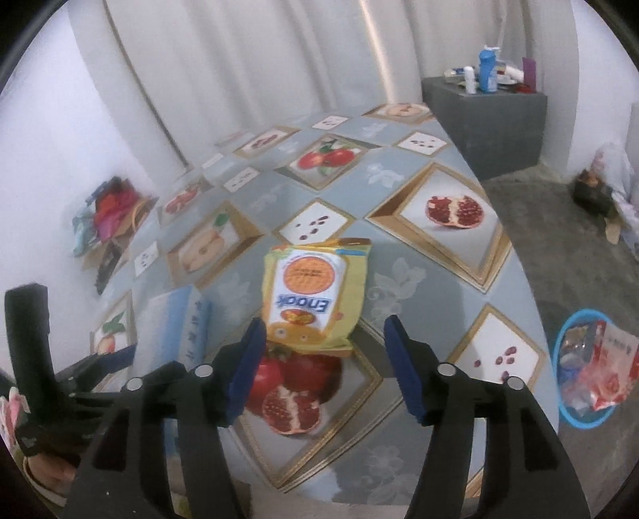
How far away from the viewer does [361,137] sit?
1.046ft

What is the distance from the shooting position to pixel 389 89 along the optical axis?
734mm

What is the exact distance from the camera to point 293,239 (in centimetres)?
22.5

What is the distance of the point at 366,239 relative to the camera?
19.8 centimetres

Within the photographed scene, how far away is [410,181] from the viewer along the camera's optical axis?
9.12 inches

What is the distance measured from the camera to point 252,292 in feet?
0.655

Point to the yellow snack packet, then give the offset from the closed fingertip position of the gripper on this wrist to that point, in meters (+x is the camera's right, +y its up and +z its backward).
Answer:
(315, 295), offset (-0.010, 0.014, -0.042)

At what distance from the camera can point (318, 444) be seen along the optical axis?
0.114 metres

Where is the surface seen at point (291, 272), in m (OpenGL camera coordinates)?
(-0.027, -0.007, -0.186)

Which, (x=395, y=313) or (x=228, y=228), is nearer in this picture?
(x=395, y=313)

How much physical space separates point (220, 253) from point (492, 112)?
0.883 metres

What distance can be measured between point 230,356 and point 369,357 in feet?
0.294

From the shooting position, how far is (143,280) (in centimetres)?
26.3

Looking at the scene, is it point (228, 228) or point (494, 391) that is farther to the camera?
point (228, 228)

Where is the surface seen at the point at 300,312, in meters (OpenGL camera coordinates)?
(-0.019, -0.034, -0.167)

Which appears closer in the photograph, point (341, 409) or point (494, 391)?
point (494, 391)

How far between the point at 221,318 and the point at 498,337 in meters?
0.210

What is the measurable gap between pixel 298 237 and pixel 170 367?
0.549 ft
